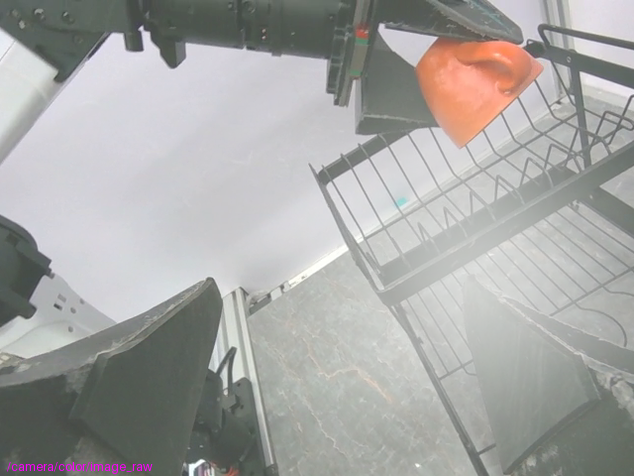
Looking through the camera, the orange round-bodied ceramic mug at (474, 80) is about 9 inches away.
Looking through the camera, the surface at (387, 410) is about 20 inches away.
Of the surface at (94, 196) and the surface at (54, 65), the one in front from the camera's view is the surface at (54, 65).
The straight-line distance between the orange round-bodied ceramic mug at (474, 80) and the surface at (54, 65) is 9 inches.
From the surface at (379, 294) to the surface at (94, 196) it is 21 inches.
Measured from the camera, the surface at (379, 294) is 12 inches away.
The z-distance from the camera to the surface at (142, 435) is 4 inches.
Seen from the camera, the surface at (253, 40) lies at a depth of 10 inches.
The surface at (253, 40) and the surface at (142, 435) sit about 9 inches from each other.
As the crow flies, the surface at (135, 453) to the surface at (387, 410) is 18 inches.
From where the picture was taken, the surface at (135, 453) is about 4 inches away.
